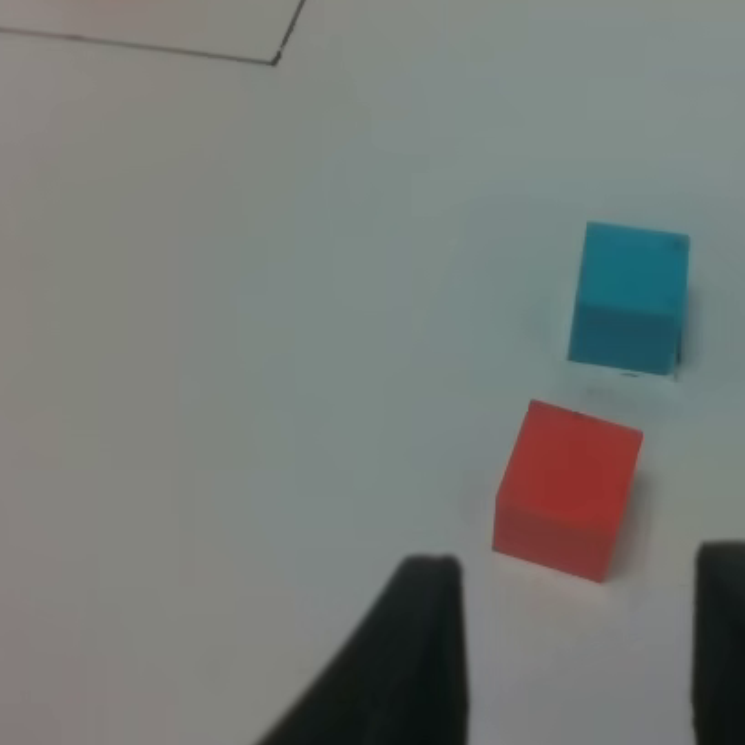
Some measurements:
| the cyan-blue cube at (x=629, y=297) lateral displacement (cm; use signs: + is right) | +4 |
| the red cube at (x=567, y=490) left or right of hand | right |
